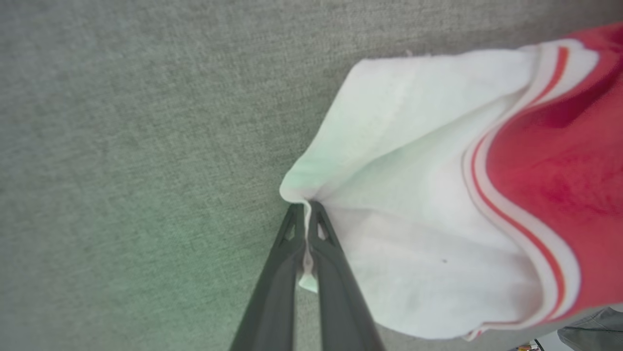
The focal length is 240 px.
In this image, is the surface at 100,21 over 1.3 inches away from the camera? yes
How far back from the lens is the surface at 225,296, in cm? 9.9 centimetres
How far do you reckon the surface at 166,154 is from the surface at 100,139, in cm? 2.1 centimetres
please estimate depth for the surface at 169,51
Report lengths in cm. 7.1 centimetres
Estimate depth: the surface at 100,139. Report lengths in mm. 76 millimetres
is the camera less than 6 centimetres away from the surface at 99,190 no
